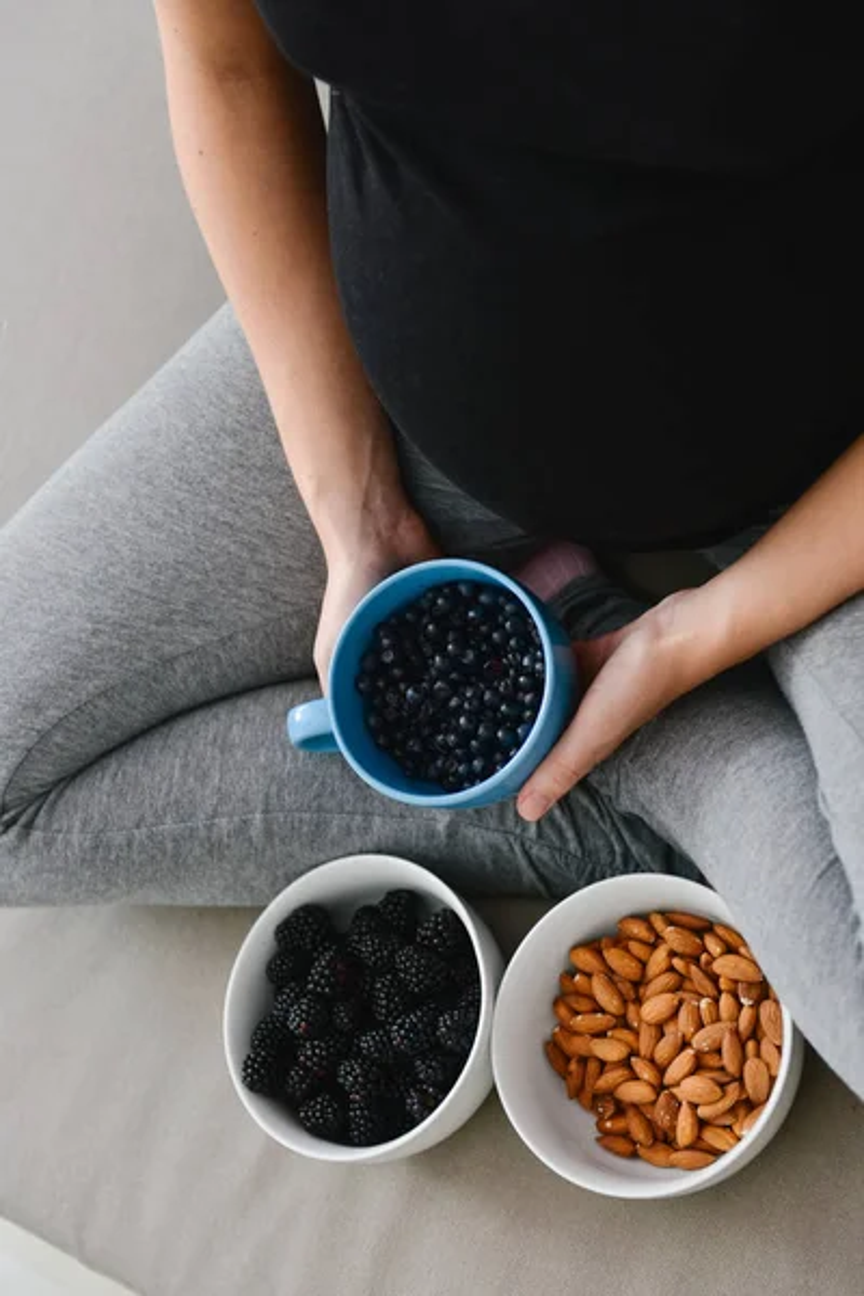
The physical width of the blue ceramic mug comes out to 0.11 m.
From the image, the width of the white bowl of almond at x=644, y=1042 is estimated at 0.15 m.
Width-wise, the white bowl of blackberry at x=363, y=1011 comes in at 0.13 m.
